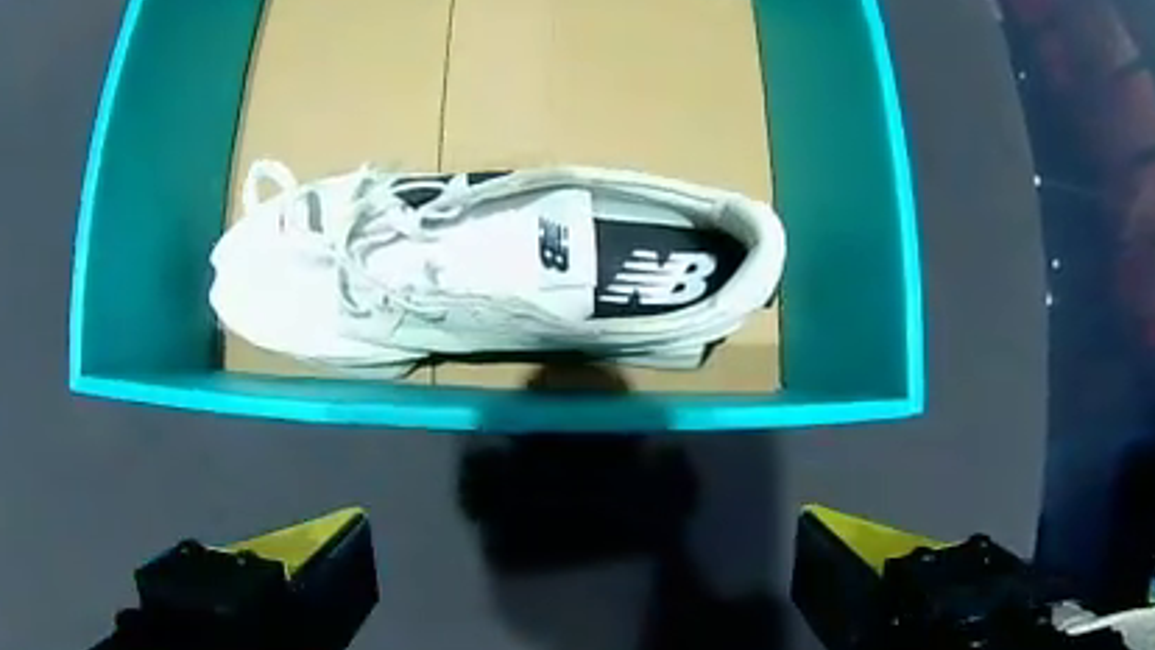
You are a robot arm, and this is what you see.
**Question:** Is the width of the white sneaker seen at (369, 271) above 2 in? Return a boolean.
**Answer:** True

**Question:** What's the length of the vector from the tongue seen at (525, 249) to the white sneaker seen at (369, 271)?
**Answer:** 2.9 in.

